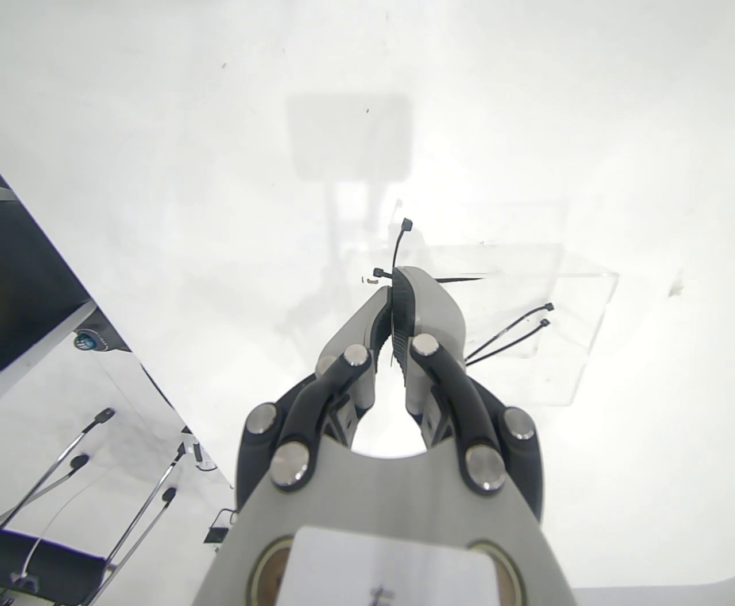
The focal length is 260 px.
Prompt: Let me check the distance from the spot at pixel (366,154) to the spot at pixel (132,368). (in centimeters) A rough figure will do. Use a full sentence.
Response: The distance from the spot at pixel (366,154) to the spot at pixel (132,368) is 161 cm.

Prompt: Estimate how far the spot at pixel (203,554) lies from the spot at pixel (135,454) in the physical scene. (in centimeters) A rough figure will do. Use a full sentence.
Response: Going straight from the spot at pixel (135,454) to the spot at pixel (203,554) covers 115 cm.

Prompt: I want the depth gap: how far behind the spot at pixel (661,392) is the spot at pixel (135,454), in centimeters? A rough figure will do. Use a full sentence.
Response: Relative to the camera, the spot at pixel (135,454) is deeper than the spot at pixel (661,392) by 123 cm.

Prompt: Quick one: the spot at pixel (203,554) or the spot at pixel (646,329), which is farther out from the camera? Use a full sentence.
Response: Depth comparison of the spot at pixel (646,329) and the spot at pixel (203,554): the farther is the spot at pixel (203,554).

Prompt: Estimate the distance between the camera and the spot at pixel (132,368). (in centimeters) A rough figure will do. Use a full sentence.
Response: Along the camera's viewing axis, the spot at pixel (132,368) is 117 cm out.

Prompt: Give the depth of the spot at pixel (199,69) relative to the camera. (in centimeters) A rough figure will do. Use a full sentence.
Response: Measured from the camera, the spot at pixel (199,69) is 13 cm away.

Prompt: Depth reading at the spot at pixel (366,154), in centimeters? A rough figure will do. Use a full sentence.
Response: From where the picture was taken, the spot at pixel (366,154) is about 15 cm away.

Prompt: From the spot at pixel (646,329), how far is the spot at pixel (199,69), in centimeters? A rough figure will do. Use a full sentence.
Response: The spot at pixel (646,329) and the spot at pixel (199,69) are 33 cm apart.

